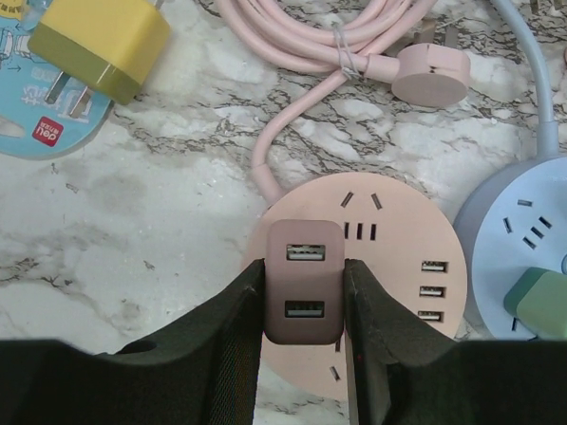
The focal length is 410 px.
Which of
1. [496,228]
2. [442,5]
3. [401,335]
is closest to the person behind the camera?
[401,335]

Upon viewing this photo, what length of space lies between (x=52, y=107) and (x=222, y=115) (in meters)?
0.082

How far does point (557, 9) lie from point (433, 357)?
23.2 centimetres

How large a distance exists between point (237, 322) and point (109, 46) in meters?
0.143

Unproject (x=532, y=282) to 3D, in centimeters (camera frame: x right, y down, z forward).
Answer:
(11.4, 3.2, 17.6)

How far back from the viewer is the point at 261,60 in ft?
0.697

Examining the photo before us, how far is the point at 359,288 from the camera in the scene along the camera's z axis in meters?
0.110

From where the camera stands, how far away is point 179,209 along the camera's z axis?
0.711 ft

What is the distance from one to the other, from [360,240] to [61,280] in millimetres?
152

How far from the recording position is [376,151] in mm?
213

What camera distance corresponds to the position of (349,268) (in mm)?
129

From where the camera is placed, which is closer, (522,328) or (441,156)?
(522,328)

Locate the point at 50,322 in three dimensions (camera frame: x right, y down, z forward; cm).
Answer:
(-11.7, 5.6, 22.0)

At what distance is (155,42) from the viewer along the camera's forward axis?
196 millimetres

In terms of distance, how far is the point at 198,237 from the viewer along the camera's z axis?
0.712ft

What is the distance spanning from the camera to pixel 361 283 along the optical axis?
0.377 ft

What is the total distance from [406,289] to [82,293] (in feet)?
0.533

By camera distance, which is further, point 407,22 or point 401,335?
point 407,22

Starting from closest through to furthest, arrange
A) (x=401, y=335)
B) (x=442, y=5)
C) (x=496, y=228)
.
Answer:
(x=401, y=335)
(x=496, y=228)
(x=442, y=5)

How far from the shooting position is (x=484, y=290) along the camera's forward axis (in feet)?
0.613

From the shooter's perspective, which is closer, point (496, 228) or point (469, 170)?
point (496, 228)

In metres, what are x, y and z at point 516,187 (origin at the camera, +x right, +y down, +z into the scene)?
(0.110, -0.012, 0.184)

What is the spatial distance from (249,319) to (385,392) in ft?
0.184
